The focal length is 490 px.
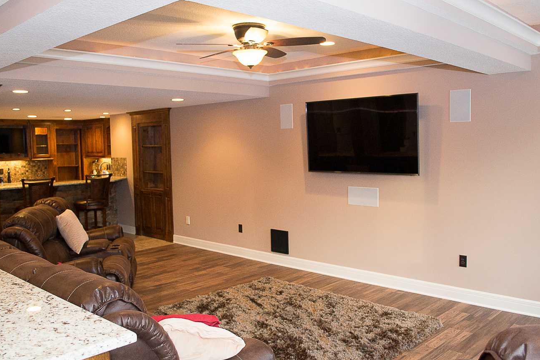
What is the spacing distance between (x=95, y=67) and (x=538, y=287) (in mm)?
4555

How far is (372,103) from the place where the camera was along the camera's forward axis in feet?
17.1

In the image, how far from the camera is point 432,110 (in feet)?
16.3

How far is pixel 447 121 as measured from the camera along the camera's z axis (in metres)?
4.86

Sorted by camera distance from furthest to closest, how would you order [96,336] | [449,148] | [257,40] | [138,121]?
[138,121] > [449,148] > [257,40] > [96,336]

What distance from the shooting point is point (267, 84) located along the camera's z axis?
251 inches

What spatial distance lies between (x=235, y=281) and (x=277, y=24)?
9.63ft

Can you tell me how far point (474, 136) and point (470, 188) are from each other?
1.65 feet

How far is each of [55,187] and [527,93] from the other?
6914 mm

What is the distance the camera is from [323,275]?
5.97 metres

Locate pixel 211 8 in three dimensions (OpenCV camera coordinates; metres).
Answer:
(-0.43, -1.25, 3.63)

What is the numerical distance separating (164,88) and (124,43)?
2.06 feet

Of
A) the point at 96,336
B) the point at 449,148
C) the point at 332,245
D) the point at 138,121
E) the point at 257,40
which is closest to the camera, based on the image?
the point at 96,336

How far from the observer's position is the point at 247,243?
691 centimetres

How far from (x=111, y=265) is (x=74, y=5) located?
9.09 ft

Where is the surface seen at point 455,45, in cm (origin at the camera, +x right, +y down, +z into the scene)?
(120, -87, 320)

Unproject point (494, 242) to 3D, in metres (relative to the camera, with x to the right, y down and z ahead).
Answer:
(2.13, 0.59, 4.63)

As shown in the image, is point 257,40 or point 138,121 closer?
point 257,40

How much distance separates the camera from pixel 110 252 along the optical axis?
4993mm

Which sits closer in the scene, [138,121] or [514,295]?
[514,295]

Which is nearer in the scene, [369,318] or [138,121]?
[369,318]

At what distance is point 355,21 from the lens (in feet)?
8.42

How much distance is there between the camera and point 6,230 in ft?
12.7
